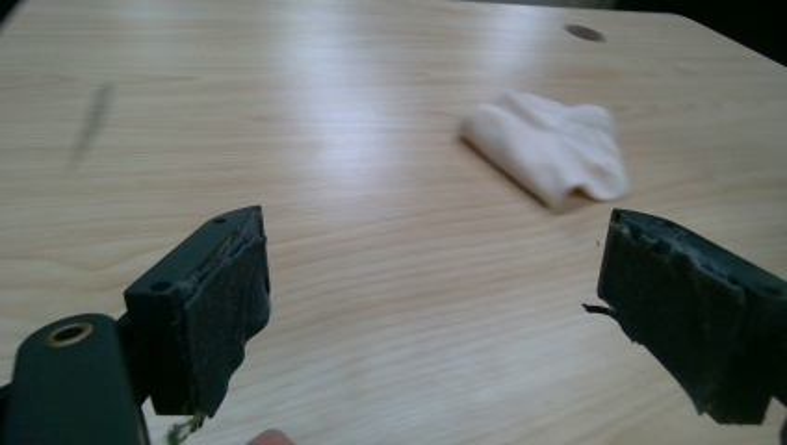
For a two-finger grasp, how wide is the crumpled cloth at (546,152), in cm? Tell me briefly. The crumpled cloth at (546,152) is approximately 11.2 cm in width.
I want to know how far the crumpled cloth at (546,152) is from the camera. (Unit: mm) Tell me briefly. From the lens, the crumpled cloth at (546,152) is about 242 mm away.
